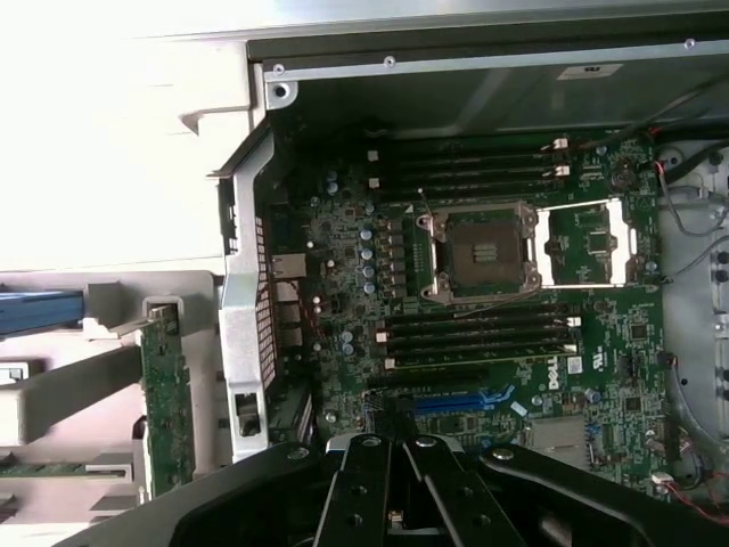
Q1. Of the two, the green card located at <168, 399> and the spot at <458, 489>, which one is farther back? Tell me briefly.
A1. The green card located at <168, 399> is further away.

Q2. Based on this photo, what's the distance between the green card located at <168, 399> and the spot at <181, 407>? Tell me briefly.
A2. It's about 24mm.

Q3. distance from camera to the spot at <497, 399>? Tell me briefly.
A3. I'd say 343mm.

